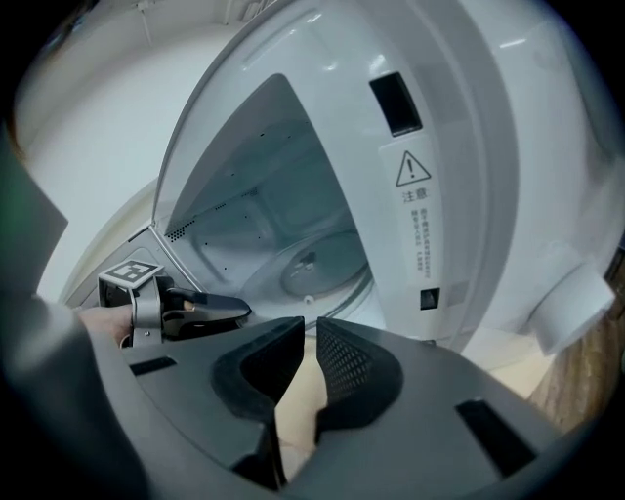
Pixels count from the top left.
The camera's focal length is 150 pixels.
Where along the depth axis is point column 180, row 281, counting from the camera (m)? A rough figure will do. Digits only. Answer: 0.20
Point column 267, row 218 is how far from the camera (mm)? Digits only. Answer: 408
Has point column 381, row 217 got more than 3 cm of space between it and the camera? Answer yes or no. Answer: Yes
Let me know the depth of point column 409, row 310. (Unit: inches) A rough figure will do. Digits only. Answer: 3
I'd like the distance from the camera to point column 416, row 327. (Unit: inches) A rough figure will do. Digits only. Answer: 4
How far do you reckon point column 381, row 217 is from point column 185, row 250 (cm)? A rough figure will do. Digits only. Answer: 30
